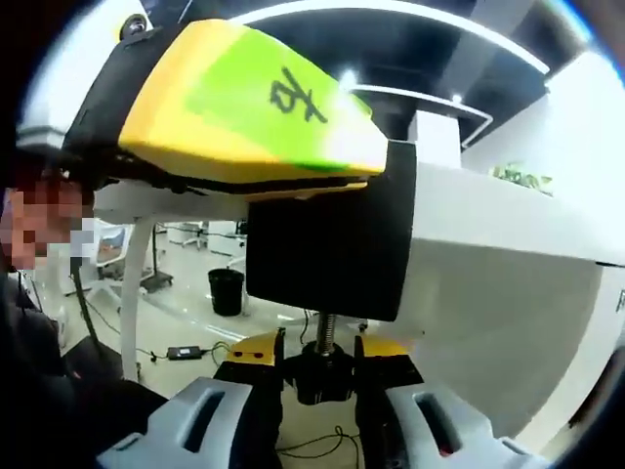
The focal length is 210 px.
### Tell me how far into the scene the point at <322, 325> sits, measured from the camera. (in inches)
3.3 inches

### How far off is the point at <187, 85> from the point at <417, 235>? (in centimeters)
6.1 centimeters

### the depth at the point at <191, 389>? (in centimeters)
4.5 centimeters

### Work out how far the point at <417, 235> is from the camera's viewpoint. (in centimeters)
5.5 centimeters

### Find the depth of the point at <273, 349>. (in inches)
3.2 inches

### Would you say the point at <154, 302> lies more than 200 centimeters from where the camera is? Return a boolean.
false

